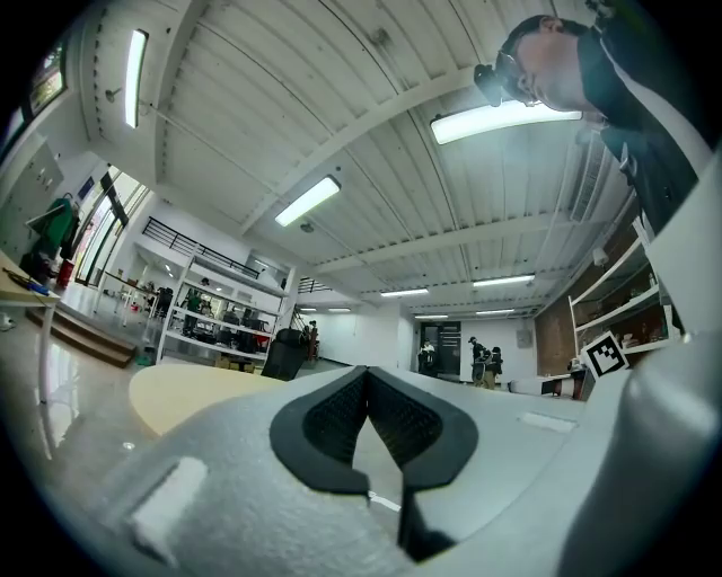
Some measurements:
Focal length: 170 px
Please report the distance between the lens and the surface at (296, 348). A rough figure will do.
around 61 inches

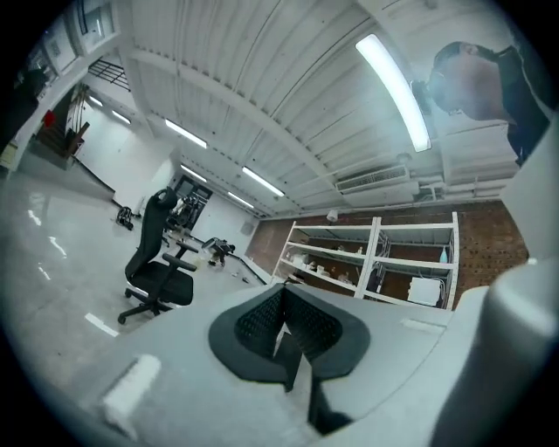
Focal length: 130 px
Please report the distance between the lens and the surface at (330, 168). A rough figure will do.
around 91 inches

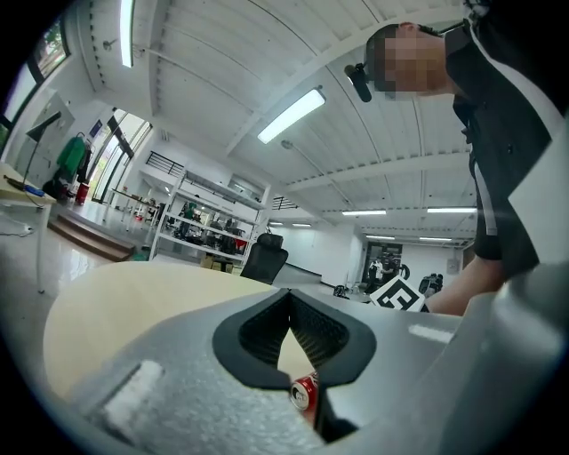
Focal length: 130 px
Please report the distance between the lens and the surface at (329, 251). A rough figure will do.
around 194 inches

